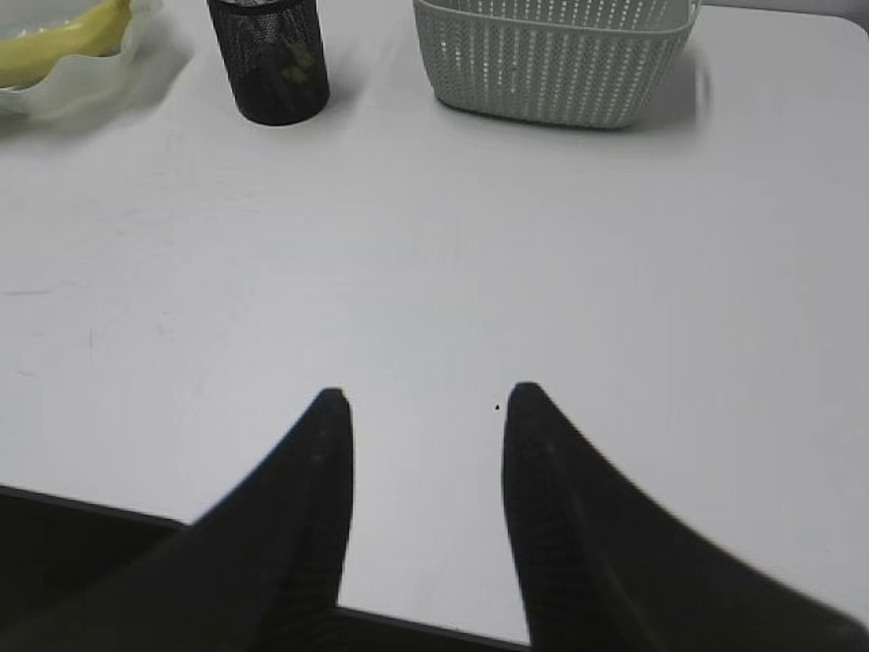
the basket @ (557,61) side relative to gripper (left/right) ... Right
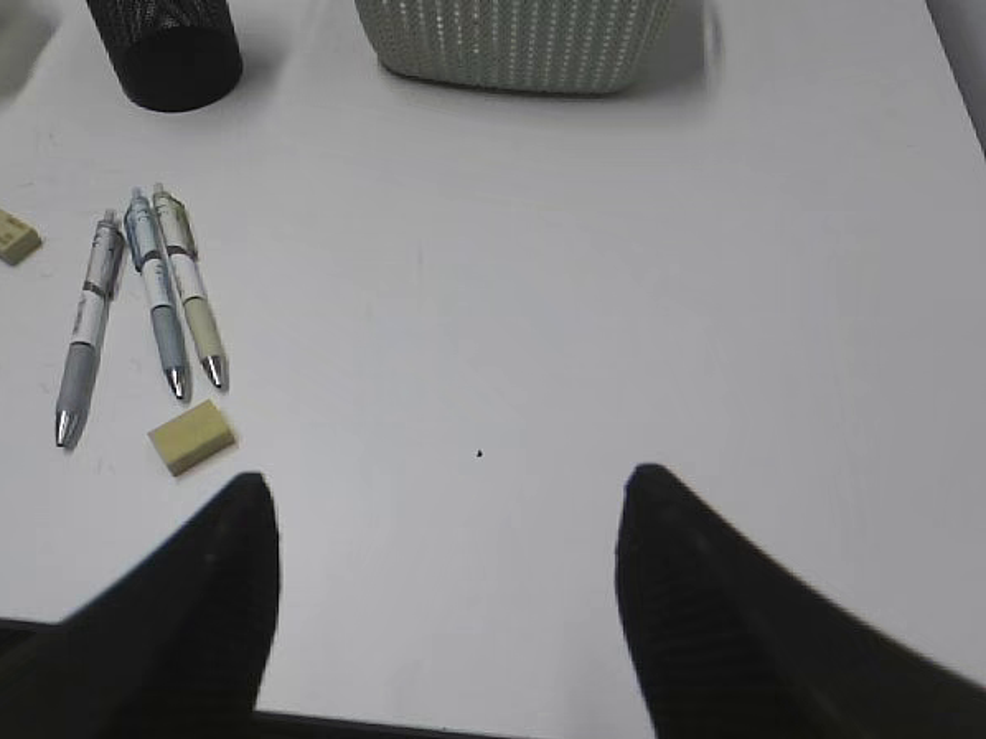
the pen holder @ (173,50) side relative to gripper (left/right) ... Left
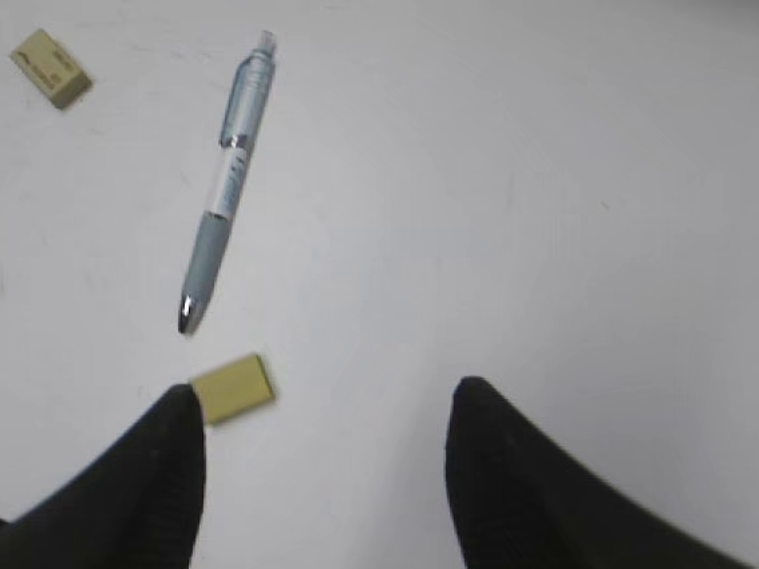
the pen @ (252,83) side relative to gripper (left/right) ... Left
